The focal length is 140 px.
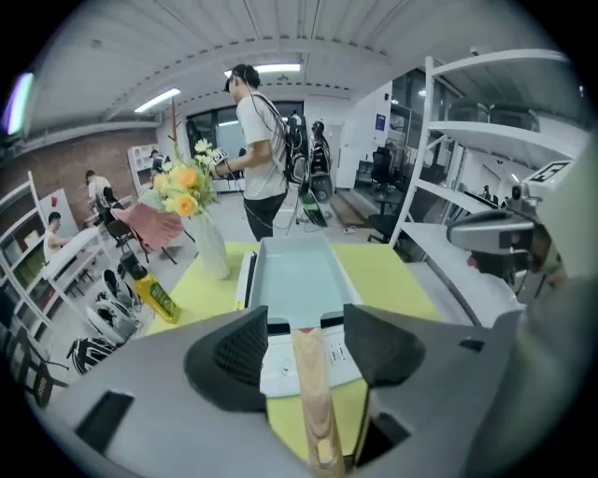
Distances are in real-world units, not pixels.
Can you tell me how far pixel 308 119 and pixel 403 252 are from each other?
12.316ft

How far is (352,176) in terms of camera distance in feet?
11.543

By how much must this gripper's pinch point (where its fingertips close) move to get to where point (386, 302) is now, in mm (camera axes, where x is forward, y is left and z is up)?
(237, -234, -130)

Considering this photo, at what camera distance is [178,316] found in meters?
0.267

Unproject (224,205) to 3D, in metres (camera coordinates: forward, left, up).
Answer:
(2.998, 1.771, 0.763)

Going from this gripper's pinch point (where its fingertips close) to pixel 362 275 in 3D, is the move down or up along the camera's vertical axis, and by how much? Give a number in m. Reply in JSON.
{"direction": "down", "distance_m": 0.069}

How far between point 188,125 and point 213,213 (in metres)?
3.245

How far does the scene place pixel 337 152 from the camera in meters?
3.157

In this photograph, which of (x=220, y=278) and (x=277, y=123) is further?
(x=277, y=123)

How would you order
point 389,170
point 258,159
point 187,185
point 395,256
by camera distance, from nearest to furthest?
point 187,185 < point 395,256 < point 258,159 < point 389,170

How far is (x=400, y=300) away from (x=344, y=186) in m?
3.759

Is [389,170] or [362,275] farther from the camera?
[389,170]

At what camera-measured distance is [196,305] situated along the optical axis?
30.8cm

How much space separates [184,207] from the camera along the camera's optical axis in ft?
0.693

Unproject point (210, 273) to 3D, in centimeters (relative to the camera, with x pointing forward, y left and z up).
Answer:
(37.1, 26.8, -10.2)

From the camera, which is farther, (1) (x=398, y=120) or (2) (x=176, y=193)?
(1) (x=398, y=120)

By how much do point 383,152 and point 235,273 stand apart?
13.496 feet

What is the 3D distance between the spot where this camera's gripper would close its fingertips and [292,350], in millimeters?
137

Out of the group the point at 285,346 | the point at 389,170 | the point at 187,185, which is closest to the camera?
the point at 285,346

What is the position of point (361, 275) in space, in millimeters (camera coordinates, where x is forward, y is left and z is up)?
(435, -197, -123)

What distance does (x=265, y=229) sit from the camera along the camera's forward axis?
3.293ft

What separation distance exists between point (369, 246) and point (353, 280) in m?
0.219

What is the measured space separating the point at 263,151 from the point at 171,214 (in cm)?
152.1

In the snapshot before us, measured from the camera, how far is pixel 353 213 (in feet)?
8.463

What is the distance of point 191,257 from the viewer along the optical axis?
157.3cm

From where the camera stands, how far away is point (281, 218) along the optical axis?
2568mm

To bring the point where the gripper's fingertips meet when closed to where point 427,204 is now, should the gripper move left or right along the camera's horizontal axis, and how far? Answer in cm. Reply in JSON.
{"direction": "right", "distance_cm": 133.5}
